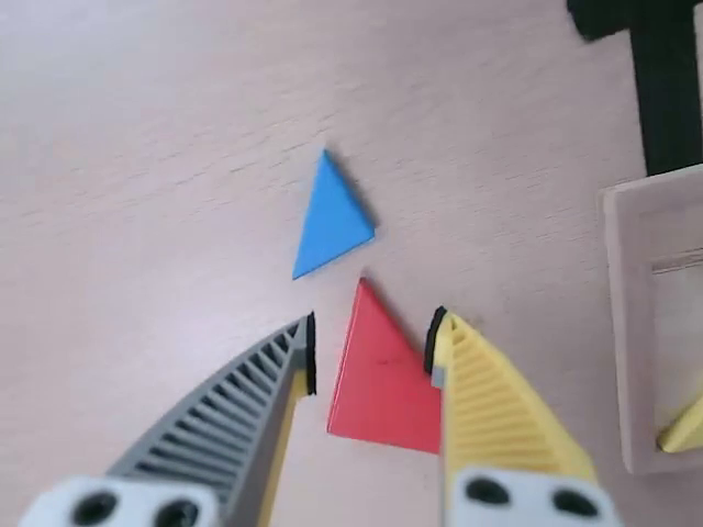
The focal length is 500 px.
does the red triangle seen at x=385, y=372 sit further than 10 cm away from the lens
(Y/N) Y
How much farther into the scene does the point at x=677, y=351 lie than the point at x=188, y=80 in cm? 2.8
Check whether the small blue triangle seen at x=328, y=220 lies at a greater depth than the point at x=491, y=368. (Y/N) Y
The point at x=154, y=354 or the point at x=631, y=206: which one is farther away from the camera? point at x=154, y=354
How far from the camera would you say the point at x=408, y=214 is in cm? 17.5
